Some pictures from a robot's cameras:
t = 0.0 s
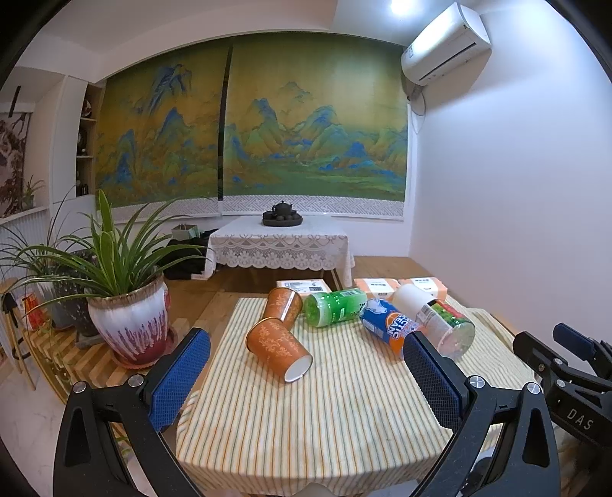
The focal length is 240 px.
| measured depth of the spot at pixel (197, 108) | 5 feet |
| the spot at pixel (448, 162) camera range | 4 feet |
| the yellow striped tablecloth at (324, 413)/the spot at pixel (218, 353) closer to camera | The yellow striped tablecloth at (324, 413) |
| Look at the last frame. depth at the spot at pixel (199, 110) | 5 feet |
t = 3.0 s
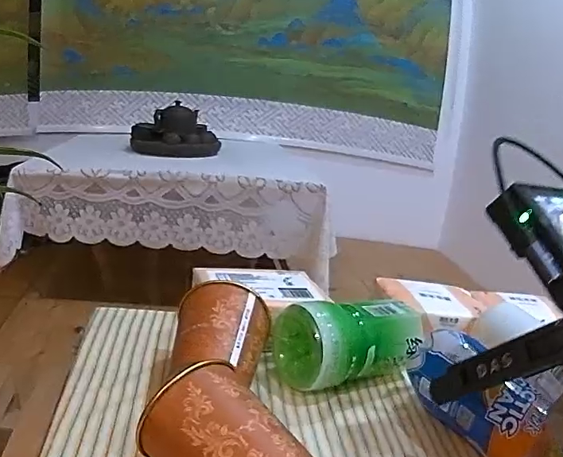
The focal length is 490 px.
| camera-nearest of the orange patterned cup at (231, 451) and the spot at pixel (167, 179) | The orange patterned cup at (231, 451) |
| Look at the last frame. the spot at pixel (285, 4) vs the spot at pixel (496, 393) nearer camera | The spot at pixel (496, 393) |
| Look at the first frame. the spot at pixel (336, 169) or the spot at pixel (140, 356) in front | The spot at pixel (140, 356) |
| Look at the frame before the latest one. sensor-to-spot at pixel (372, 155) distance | 6 feet |
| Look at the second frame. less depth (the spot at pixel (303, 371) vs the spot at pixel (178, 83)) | The spot at pixel (303, 371) |
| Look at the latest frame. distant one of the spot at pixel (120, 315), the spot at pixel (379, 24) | The spot at pixel (379, 24) |
